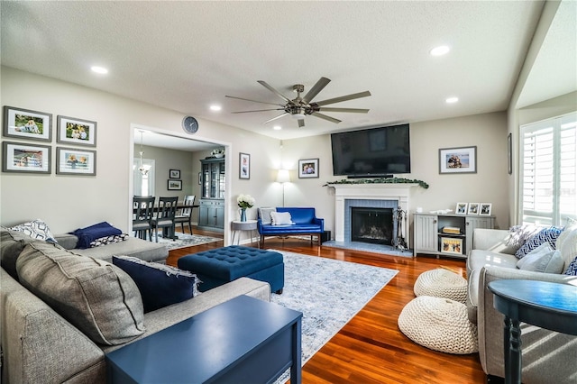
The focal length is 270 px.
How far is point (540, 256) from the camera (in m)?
1.939
